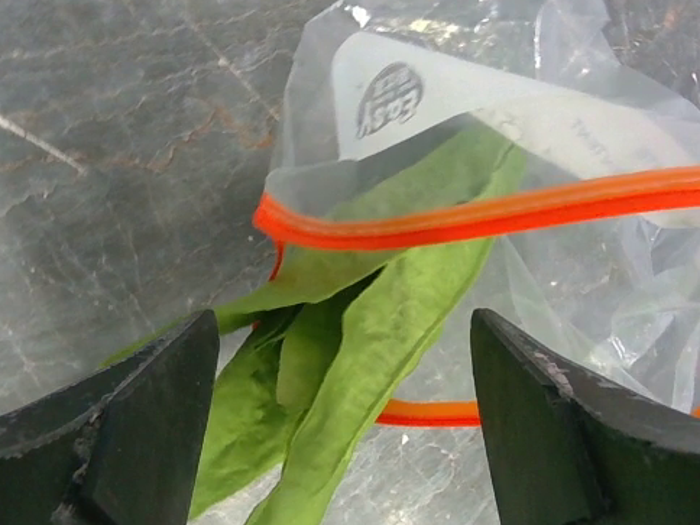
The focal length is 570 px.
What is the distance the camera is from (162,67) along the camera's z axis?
0.765 ft

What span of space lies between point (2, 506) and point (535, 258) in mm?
348

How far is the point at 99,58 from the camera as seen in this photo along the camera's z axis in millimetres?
220

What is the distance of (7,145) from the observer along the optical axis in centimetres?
20.7

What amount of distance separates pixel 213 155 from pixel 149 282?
0.062 metres

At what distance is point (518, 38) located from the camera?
34.3 centimetres

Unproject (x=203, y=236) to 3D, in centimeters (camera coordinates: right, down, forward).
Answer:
(-6.5, -1.2, 25.0)

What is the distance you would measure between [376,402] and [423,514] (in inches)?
8.37

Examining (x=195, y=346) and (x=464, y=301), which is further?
(x=464, y=301)

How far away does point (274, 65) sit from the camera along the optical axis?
260mm

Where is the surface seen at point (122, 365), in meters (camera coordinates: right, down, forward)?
(-0.042, 0.019, 0.104)

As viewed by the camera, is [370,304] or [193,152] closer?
[370,304]

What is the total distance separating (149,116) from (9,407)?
126 mm

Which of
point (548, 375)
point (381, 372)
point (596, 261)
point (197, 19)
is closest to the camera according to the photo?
point (548, 375)

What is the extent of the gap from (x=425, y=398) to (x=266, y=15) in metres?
0.221

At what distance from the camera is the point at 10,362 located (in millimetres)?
214

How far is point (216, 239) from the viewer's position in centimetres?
25.3

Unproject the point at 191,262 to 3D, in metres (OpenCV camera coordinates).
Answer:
(-0.069, 0.000, 0.248)

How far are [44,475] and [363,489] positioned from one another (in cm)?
26.9

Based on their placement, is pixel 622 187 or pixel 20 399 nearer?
pixel 622 187

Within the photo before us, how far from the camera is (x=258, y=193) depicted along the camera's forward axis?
262 mm

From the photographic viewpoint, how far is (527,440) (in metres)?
0.101

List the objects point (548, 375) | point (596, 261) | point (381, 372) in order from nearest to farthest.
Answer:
1. point (548, 375)
2. point (381, 372)
3. point (596, 261)
